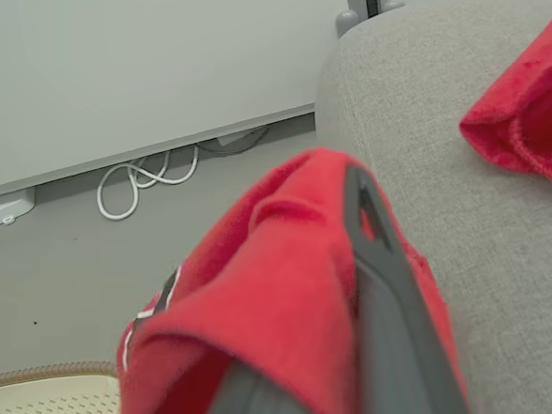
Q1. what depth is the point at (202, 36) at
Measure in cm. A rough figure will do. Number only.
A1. 74

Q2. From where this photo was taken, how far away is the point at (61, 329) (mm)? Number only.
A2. 745

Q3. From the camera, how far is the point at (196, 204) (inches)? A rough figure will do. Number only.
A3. 34

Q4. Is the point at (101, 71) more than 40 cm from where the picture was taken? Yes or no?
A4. yes

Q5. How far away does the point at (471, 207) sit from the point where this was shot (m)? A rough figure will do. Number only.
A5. 0.26

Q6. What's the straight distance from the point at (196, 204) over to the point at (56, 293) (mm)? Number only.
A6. 256

